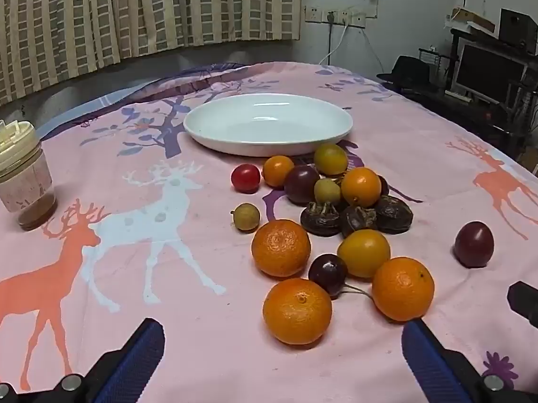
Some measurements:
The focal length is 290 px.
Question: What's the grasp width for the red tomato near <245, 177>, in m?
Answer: Just about 0.031 m.

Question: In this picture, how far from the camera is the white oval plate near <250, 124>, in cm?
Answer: Roughly 45.1 cm from the viewpoint.

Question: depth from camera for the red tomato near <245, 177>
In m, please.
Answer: The depth is 0.298 m.

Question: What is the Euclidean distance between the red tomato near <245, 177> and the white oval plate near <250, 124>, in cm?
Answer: Straight line: 19.8 cm.

